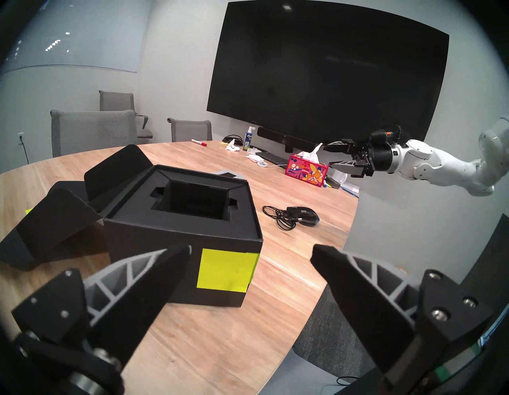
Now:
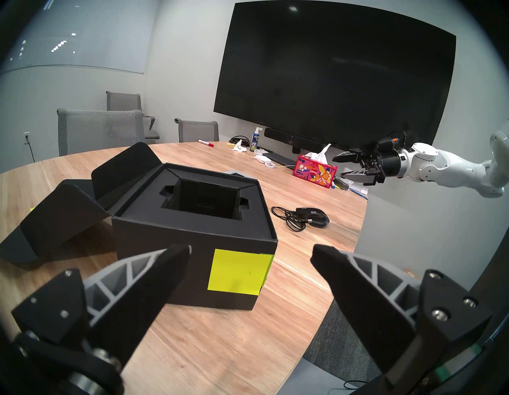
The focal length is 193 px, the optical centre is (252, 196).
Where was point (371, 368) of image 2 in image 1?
[364, 364]
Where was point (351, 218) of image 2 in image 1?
[342, 217]
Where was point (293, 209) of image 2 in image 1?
[284, 209]
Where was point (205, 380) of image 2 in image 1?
[195, 374]
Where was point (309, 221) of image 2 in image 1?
[300, 220]
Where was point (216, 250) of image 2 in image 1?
[204, 249]
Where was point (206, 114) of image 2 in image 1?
[199, 113]
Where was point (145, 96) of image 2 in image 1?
[138, 95]
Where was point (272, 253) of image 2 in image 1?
[258, 252]
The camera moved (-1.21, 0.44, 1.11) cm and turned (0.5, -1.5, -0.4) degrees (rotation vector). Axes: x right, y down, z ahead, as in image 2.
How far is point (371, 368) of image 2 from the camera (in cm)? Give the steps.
Same point in image 1: (364, 364)
Lens distortion: too large to triangulate
Depth by eye ≈ 86.7 cm
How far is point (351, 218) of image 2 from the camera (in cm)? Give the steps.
Same point in image 1: (342, 217)
Lens distortion: small
Corrected for the turn = (342, 217) rotated by (-0.5, 1.5, 0.4) degrees = (348, 220)
Disparity in x = 348 - 351 = -3 px, too small to triangulate
Depth by eye ≈ 77.9 cm
